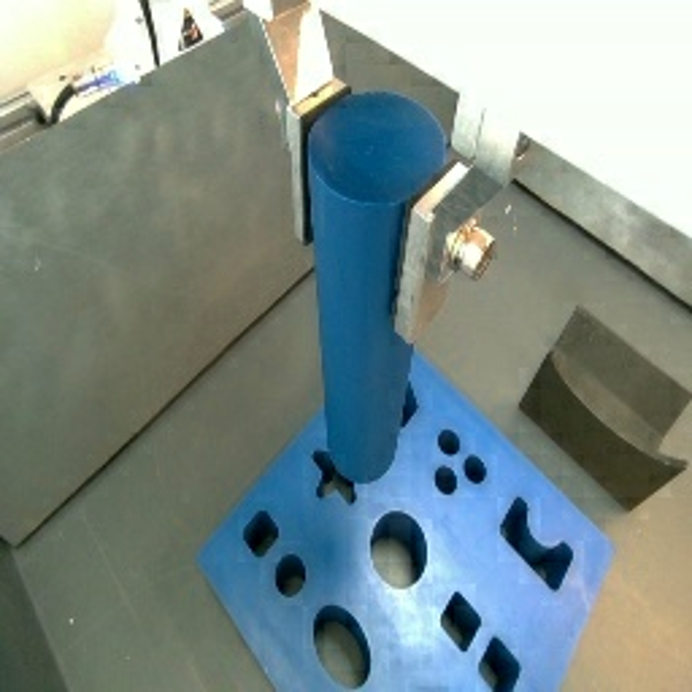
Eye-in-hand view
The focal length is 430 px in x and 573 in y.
Calculate the distance from the spot at x=252, y=144 to the long plain blue cylinder peg at x=366, y=301.
A) 36.5 cm
B) 18.8 cm
Answer: A
How far is the spot at x=404, y=504 away from the spot at x=525, y=663?
A) 11.4 cm
B) 7.1 cm
Answer: A
What's the range from the camera to the long plain blue cylinder peg at x=366, y=301?
A) 59.6 cm
B) 28.6 cm
C) 124.2 cm
D) 13.7 cm
Answer: D
Which one's nearer, the spot at x=404, y=504 or the spot at x=385, y=374?
A) the spot at x=385, y=374
B) the spot at x=404, y=504
Answer: A
Let me check the distance from the spot at x=241, y=268 to the spot at x=385, y=374.
A) 23.0 cm
B) 45.7 cm
C) 16.3 cm
D) 32.4 cm
Answer: D
Give me the depth of the spot at x=241, y=268.
A) 31.2 cm
B) 66.7 cm
C) 45.6 cm
Answer: C
How far does the spot at x=252, y=144 lie from the point of view of this shot?
A) 45.3 cm
B) 25.0 cm
C) 82.2 cm
Answer: A
